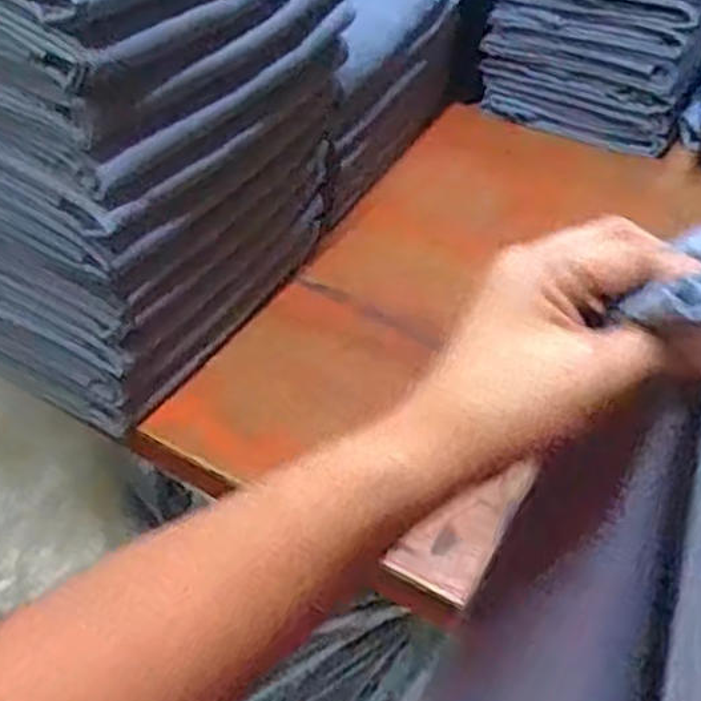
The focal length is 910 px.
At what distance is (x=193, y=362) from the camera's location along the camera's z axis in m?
0.882

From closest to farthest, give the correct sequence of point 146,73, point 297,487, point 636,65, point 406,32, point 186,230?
point 297,487, point 146,73, point 186,230, point 406,32, point 636,65

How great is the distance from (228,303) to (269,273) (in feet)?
0.280

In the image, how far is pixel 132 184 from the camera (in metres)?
0.667

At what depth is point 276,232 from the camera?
3.049 feet

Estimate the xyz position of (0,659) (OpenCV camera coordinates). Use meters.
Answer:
(-0.136, 0.119, 0.350)

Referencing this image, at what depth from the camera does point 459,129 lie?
1306 millimetres

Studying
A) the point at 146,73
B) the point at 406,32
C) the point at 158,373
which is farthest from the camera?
the point at 406,32

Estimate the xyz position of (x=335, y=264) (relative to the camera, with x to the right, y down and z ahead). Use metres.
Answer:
(-0.018, -0.101, 1.049)

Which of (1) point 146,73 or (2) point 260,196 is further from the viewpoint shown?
(2) point 260,196

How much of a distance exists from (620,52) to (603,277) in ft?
3.200

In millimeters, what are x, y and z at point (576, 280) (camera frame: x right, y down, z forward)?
(81, -26, 334)

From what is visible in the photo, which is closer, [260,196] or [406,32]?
[260,196]

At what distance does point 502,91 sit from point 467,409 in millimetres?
1078

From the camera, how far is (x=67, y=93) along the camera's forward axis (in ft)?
1.983

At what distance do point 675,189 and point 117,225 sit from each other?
81.6 centimetres

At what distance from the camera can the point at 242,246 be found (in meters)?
0.866

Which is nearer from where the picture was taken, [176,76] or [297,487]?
[297,487]

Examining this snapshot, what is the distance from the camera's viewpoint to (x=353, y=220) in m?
1.107

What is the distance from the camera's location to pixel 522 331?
0.330 meters

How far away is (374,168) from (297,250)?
205 mm

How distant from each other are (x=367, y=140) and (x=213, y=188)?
0.377 metres

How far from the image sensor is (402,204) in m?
1.151
